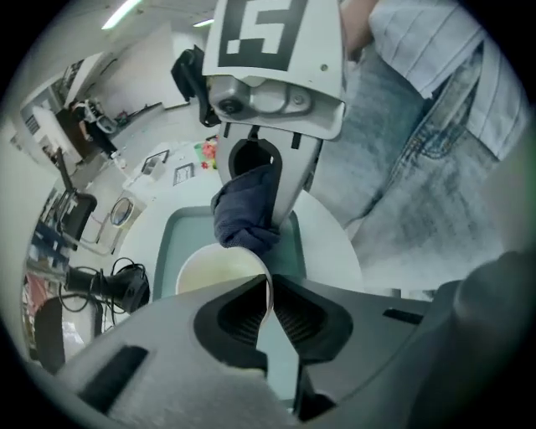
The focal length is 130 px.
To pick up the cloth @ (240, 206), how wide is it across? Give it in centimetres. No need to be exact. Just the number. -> 6
